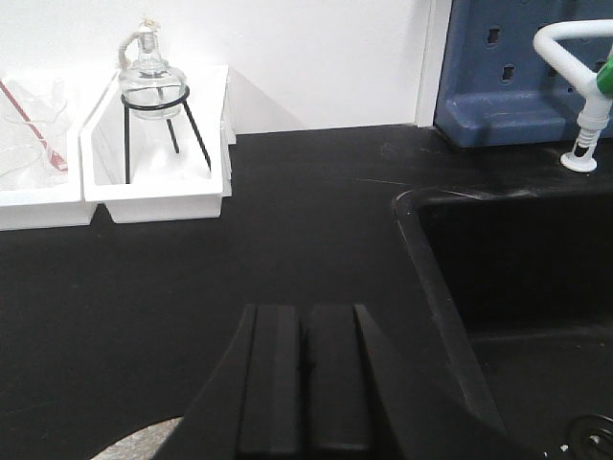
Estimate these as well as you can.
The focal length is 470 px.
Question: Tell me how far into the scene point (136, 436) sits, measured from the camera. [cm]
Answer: Roughly 32.7 cm

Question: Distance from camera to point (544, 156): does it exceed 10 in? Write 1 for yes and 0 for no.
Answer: 1

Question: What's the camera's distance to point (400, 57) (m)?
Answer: Roughly 0.697 m

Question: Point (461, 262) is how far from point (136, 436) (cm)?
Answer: Roughly 47.5 cm

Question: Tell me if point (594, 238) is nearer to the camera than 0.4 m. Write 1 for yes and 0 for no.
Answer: 0

